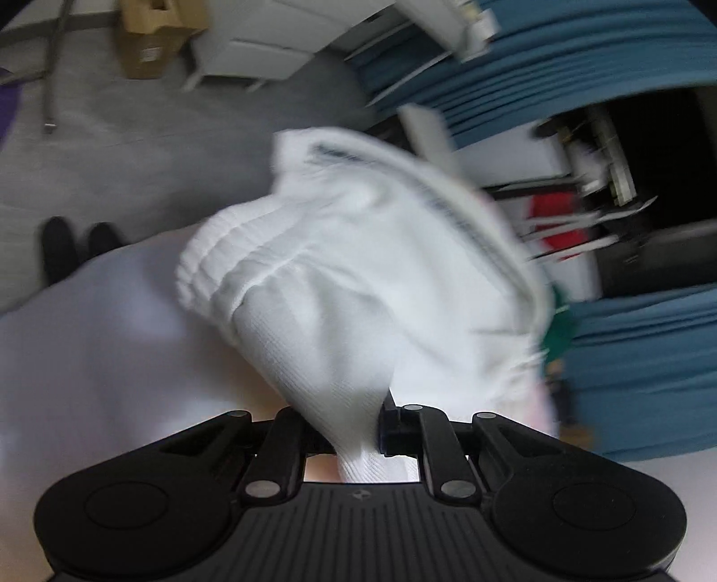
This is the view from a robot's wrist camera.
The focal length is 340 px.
Is the distance from the camera to the surface at (127, 79) smaller than the distance from the camera to the surface at (548, 371)?
Yes
Give me the direct distance from the surface at (548, 371) to the surface at (583, 145).
About 138.7 centimeters
Say how much deeper the surface at (236, 154) sits than the surface at (115, 108).
About 31.8 centimeters
Which has the larger depth value, the surface at (583, 145) or the surface at (289, 123)?
The surface at (583, 145)
Tell me the distance between the camera and the surface at (638, 391).
About 147.9 centimeters
